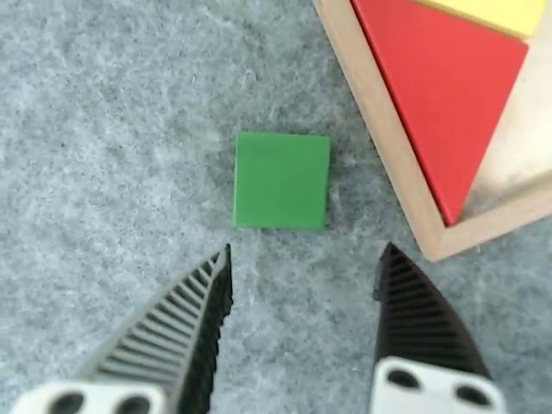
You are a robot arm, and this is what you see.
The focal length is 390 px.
the red triangle near (440, 86) or the spot at (71, 272) nearer to camera
Answer in a sentence.
That would be the red triangle near (440, 86).

What is the depth value of the green square near (282, 180) (mm)? No need to be exact. Answer in a sentence.
I'd say 135 mm.

How long would a straight line from the spot at (348, 48) to the red triangle near (440, 86) be (mm)? No need to be exact. Tell me briefly.
Straight line: 33 mm.

